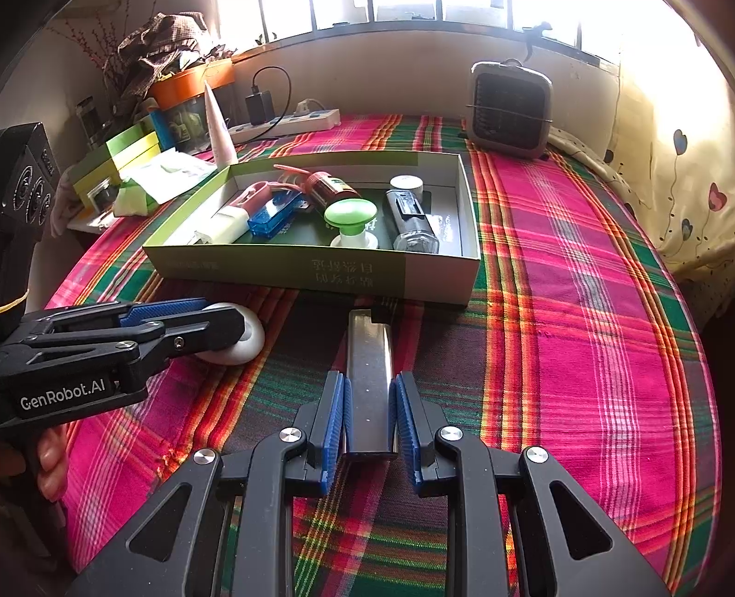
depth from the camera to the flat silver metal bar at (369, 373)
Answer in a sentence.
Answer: From where the picture was taken, the flat silver metal bar at (369, 373) is about 12.0 centimeters away.
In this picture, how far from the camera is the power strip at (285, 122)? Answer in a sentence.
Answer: From the lens, the power strip at (285, 122) is about 43.0 centimeters away.
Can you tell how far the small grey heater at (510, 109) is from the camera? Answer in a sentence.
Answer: From where the picture was taken, the small grey heater at (510, 109) is about 27.4 centimeters away.
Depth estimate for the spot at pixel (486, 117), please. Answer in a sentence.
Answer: Relative to the camera, the spot at pixel (486, 117) sits at a depth of 30.0 centimeters.
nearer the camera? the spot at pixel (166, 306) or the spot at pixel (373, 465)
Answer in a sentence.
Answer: The spot at pixel (166, 306) and the spot at pixel (373, 465) differ in depth, and the closer of them is the spot at pixel (373, 465).
